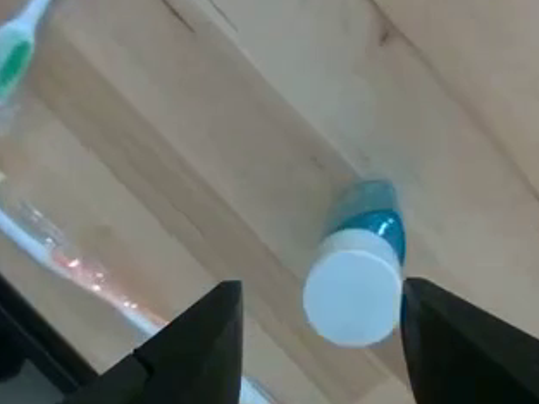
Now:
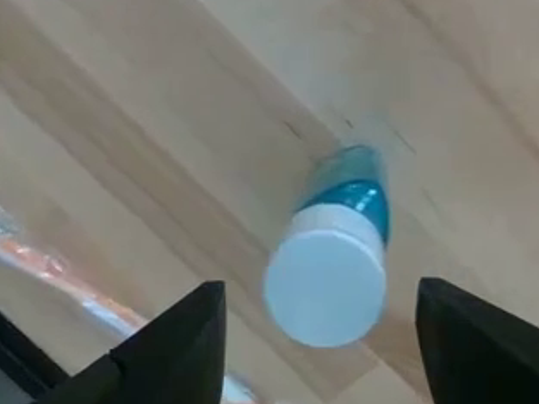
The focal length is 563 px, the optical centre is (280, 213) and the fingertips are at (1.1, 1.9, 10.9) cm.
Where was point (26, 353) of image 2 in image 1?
[62, 353]
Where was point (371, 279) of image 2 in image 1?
[392, 293]
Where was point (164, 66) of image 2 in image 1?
[205, 104]
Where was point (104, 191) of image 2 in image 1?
[148, 213]
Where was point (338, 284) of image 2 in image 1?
[366, 292]
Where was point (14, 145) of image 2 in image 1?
[70, 170]
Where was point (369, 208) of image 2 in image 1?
[388, 234]
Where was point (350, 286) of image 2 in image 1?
[374, 299]
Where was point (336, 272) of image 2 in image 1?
[365, 282]
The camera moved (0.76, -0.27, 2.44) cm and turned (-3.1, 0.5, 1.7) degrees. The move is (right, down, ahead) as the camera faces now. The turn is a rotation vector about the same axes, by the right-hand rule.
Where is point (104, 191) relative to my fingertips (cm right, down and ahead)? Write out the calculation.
Same point in image 1: (148, 213)
Lens distortion: small
Without the rotation = (148, 213) rotated by (3.1, -0.5, -1.7) degrees = (142, 186)
Disparity in x = 142 - 104 = 38 px
Pixels from centre = 142 - 280 = -138 px
Depth = (focal length * move right - pixels from centre * move ahead) / disparity = (563 * 0.76 - (-138) * 2.44) / 38 = (427.88 - (-336.72)) / 38 = 764.6 / 38 = 20.1 cm
Right of the camera = (x - centre x) * depth / focal length = (104 - 280) * 20.1 / 563 = -6.3 cm
Down from the camera = (y - centre y) * depth / focal length = (191 - 213) * 20.1 / 563 = -0.8 cm
Offset = (right, down, depth) - fingertips = (-6.3, -0.8, 20.1) - (1.1, 1.9, 10.9) = (-7.4, -2.7, 9.2) cm
Would the fingertips close on that exact spot? no
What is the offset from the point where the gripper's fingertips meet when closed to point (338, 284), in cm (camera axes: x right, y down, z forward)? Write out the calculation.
Same point in image 1: (366, 292)
Lens distortion: small
Without the rotation = (366, 292) rotated by (3.1, -0.5, -1.7) degrees = (362, 259)
Disparity in y = 259 - 284 = -25 px
Pixels from centre = 259 - 213 = 46 px
Depth = (focal length * move down - pixels from centre * move ahead) / disparity = (563 * (-0.27) - 46 * 2.44) / (-25) = (-152.01 - 112.24) / (-25) = -264.25 / (-25) = 10.6 cm
Right of the camera = (x - centre x) * depth / focal length = (338 - 280) * 10.6 / 563 = 1.1 cm
Down from the camera = (y - centre y) * depth / focal length = (284 - 213) * 10.6 / 563 = 1.3 cm
Offset = (right, down, depth) - fingertips = (1.1, 1.3, 10.6) - (1.1, 1.9, 10.9) = (0.0, -0.6, -0.3) cm
Would the fingertips close on that exact spot? yes
